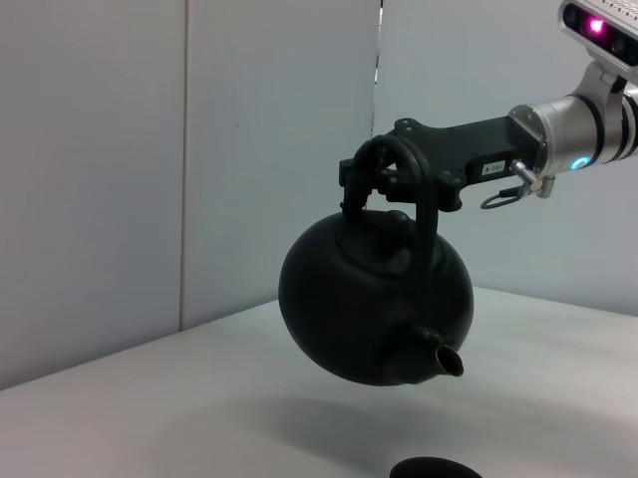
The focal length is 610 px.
Question: Is it the spot at (163,307) or the spot at (56,323) that's farther from the camera? Reply in plain English.
Answer: The spot at (163,307) is deeper.

Question: Is the spot at (268,169) nearer than 30 cm to the camera or not?
Answer: No.

Question: Figure out whether the spot at (175,165) or the spot at (443,451) is nearer the camera. Reply in plain English.
Answer: The spot at (443,451) is closer to the camera.

Question: Estimate the camera's range to the spot at (552,450). Reply in plain English.
Answer: 41.3 cm from the camera.

Question: Distance, the spot at (552,450) to the spot at (175,165)? Reply in plain English.
Answer: It comes to 39.9 cm.

Question: How much distance lies between the spot at (56,323) and the spot at (443,451), point to point? Reply in plain English.
Answer: roughly 31.7 cm

Question: Could you work out the distance between the spot at (631,175) and the spot at (268,169)? Reply in plain English.
Answer: Straight line: 44.9 cm.

